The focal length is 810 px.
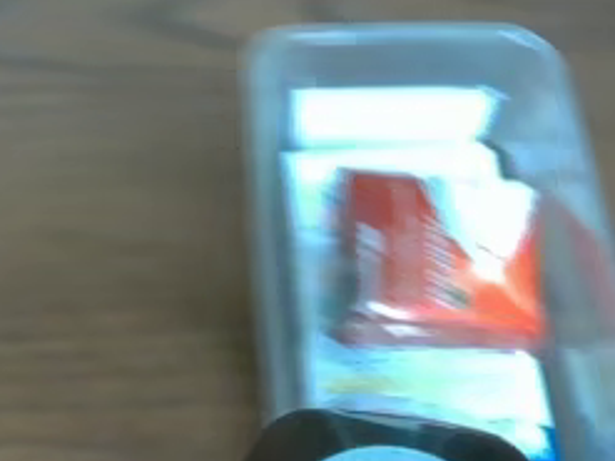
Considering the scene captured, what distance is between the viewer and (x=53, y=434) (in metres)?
0.353

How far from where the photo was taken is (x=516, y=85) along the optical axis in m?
0.359

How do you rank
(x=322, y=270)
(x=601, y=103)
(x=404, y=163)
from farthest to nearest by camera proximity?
(x=601, y=103)
(x=404, y=163)
(x=322, y=270)

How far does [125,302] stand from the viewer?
0.385 metres

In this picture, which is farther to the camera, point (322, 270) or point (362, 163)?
point (362, 163)

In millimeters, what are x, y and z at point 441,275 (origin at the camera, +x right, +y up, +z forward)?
(55, -18, 326)

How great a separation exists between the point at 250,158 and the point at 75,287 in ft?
0.361

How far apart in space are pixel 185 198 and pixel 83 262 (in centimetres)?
5.9

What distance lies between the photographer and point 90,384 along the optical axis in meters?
0.365

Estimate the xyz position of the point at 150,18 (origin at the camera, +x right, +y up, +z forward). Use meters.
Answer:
(-0.087, 0.119, 0.471)

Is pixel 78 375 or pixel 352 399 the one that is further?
pixel 78 375

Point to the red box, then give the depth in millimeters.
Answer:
[407, 255], 327 millimeters

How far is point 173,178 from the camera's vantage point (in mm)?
420

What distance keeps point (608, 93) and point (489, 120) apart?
0.125 meters

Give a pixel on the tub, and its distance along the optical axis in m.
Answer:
(407,41), 0.352 m

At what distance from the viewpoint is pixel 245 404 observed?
0.364 m

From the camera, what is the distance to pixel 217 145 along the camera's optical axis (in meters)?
0.432

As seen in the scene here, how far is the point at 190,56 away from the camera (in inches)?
18.10

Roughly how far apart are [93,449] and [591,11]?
38.1 cm
